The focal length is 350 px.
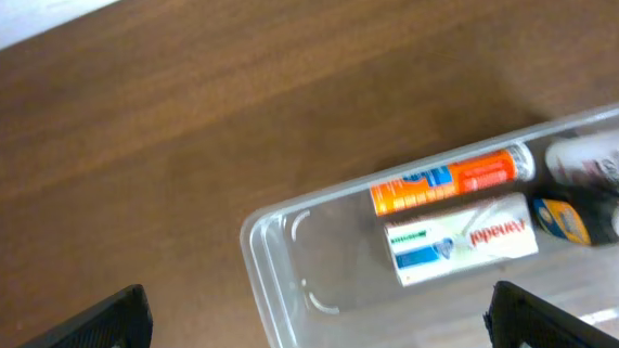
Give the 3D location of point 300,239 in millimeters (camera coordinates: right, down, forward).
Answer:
(-8, 63, 343)

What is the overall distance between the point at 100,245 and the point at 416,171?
0.323 m

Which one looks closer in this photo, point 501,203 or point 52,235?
point 501,203

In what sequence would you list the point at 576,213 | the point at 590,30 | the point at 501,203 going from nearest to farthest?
the point at 576,213
the point at 501,203
the point at 590,30

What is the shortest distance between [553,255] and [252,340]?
0.301 m

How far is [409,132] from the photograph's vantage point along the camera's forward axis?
333 millimetres

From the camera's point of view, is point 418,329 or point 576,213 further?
point 418,329

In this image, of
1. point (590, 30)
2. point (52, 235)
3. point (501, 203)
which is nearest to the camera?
point (501, 203)

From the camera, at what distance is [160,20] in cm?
36.2

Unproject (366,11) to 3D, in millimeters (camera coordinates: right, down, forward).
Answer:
(56, -158, 340)

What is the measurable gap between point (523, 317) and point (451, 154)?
268 millimetres

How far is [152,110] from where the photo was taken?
362mm

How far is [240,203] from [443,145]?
0.205m

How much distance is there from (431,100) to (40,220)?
0.415 meters

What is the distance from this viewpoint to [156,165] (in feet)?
1.183

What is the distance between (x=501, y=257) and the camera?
0.970ft

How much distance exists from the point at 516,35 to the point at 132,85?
38.0 centimetres

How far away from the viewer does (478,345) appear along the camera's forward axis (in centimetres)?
32.4

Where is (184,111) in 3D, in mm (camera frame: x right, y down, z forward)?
(-125, -63, 358)

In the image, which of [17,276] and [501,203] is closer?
[501,203]

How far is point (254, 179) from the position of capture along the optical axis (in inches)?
13.77

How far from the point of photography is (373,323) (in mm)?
335

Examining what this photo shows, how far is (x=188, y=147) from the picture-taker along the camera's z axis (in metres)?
0.357
